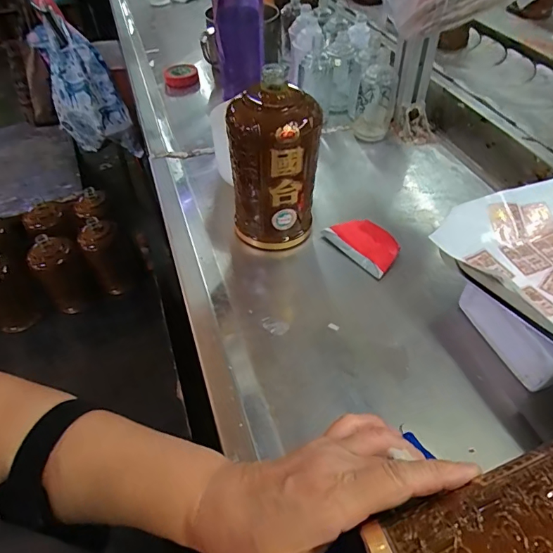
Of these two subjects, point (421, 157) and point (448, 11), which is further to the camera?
point (421, 157)

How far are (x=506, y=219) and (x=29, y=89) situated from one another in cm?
125.2

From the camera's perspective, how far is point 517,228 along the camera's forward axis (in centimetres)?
41.1

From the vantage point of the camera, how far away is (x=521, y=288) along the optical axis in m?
0.368

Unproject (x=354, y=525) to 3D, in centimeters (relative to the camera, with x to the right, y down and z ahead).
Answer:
(3.9, 12.5, 21.7)

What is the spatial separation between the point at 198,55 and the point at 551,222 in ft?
3.545

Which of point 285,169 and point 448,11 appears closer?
point 285,169

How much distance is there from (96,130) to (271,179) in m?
0.753

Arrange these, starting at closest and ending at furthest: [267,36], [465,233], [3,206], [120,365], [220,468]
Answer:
[220,468]
[465,233]
[267,36]
[120,365]
[3,206]

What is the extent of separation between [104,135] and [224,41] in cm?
47.1

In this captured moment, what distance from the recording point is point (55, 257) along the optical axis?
2.796ft

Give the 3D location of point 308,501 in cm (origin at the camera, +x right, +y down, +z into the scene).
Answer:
(1.7, 11.6, 22.2)

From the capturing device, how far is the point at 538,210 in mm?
427

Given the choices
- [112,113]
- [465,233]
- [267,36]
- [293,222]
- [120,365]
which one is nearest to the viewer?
[465,233]

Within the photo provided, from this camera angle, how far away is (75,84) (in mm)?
945

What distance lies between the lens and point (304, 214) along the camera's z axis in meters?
0.492

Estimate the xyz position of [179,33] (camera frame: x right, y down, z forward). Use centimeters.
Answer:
(-25.4, -63.8, 113.2)

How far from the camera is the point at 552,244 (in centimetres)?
41.2

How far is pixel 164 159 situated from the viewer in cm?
61.8

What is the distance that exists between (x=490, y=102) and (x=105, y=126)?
804 mm

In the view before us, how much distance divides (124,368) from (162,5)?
0.885 metres

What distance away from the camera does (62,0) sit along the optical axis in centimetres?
200.0

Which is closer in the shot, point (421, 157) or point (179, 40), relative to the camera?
point (421, 157)
